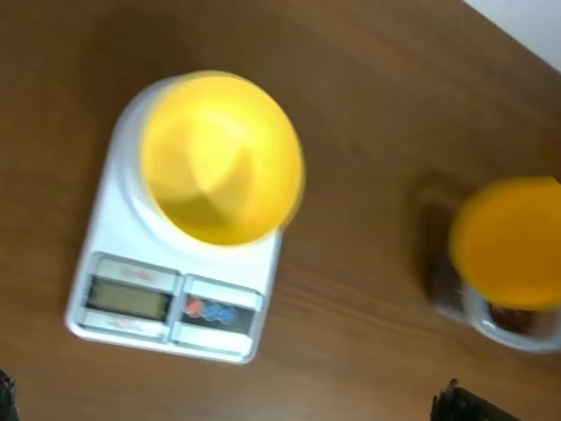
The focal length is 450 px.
Q1. To tow the scale at (170, 291) toward the nearer side edge of the picture, do you pull it left?
A1. yes

Q2. Would the right arm have the shorter reach to the scale at (170, 291), if arms stood at the photo's left and right edges?
A2. no

